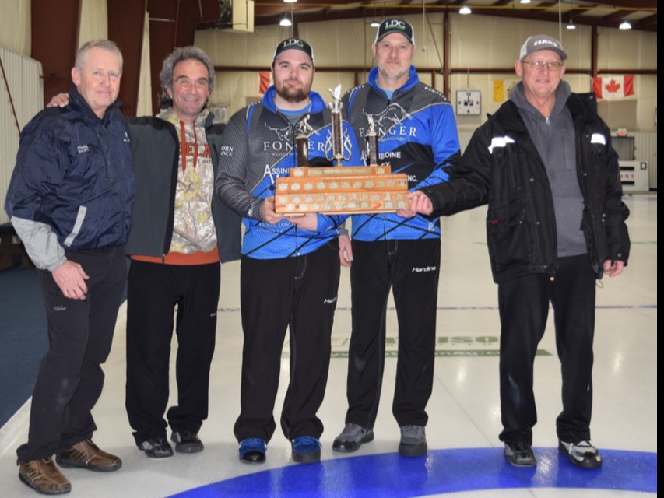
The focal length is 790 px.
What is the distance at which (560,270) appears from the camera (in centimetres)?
324

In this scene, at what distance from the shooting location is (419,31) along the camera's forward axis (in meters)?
27.8

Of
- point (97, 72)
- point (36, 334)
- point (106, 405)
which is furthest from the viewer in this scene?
point (36, 334)

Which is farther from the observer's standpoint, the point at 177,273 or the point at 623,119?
the point at 623,119

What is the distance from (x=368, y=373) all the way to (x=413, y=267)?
522mm

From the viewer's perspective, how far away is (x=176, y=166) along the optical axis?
11.0 ft

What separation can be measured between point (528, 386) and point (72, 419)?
6.27 feet

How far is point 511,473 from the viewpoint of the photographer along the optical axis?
320 centimetres

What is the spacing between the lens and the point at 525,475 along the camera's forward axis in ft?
10.4

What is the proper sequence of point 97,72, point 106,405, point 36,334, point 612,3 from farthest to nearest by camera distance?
point 612,3, point 36,334, point 106,405, point 97,72

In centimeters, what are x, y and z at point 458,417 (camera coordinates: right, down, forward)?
(64, 85, 398)

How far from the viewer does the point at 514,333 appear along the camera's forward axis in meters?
3.29

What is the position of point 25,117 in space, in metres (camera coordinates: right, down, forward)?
(-4.50, -1.94, 11.48)

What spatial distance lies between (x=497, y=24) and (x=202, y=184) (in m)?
26.8

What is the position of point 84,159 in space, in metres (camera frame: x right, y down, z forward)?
(-0.93, -0.34, 2.96)

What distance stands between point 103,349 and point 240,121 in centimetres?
110

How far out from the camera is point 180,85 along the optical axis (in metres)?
3.33

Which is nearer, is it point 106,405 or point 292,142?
point 292,142

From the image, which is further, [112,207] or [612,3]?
[612,3]

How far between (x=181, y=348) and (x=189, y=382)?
16cm

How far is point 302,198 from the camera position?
9.84 ft

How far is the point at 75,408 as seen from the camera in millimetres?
3270

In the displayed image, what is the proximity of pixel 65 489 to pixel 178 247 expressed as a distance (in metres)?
1.06
